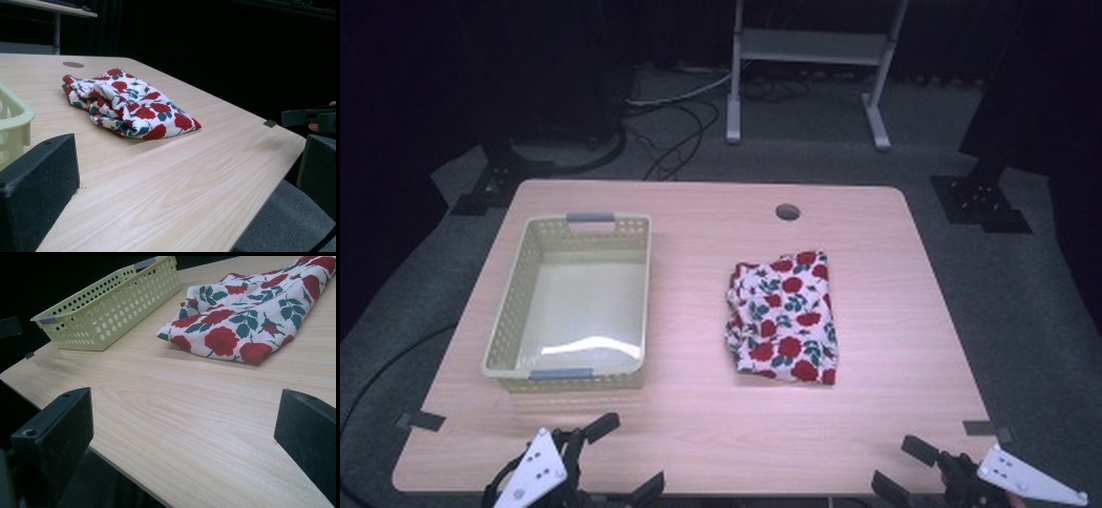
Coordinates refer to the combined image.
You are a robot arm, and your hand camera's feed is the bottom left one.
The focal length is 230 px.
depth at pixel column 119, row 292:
41.8 cm.
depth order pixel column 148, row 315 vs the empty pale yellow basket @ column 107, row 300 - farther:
Pixel column 148, row 315.
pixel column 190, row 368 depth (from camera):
26.6 cm.
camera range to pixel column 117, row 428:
22.6 cm.
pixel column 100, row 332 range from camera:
39.8 cm.
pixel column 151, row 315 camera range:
47.9 cm.
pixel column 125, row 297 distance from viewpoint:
42.5 cm.
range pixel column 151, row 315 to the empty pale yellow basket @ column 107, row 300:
10.7 cm.
